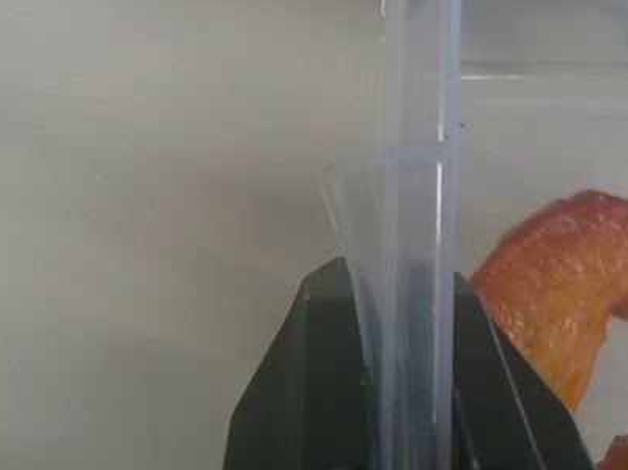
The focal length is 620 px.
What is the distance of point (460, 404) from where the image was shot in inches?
2.55

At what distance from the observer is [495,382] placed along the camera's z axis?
6.6 cm

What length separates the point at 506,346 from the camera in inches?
2.80

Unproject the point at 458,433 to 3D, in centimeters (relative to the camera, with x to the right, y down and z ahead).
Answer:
(1.5, 2.0, 6.3)

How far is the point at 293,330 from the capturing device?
0.07 meters

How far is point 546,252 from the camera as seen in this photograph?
0.357ft

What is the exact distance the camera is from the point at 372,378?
0.222 ft

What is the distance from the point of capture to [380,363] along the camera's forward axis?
0.07 meters

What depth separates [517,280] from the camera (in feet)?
0.35

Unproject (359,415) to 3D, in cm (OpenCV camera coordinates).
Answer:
(0.5, 1.8, 6.2)

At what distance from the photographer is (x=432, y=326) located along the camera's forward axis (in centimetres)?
7.2

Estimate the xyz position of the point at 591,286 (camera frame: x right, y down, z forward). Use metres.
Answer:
(0.050, 0.009, 0.109)
